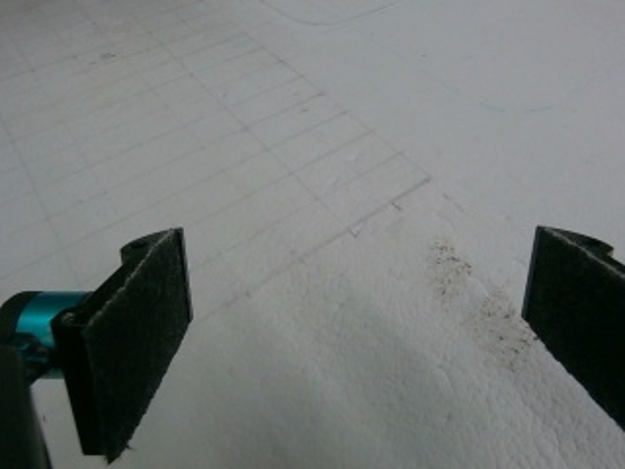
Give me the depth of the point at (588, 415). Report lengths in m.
That's 0.127m.
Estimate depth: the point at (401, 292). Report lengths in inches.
That's 6.0in.
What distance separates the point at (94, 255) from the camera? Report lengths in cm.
I'd estimate 16.2cm.
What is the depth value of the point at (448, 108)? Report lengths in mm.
218mm or so.
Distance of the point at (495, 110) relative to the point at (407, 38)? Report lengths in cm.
Somewhere around 8.1cm.
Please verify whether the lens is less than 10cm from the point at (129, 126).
no
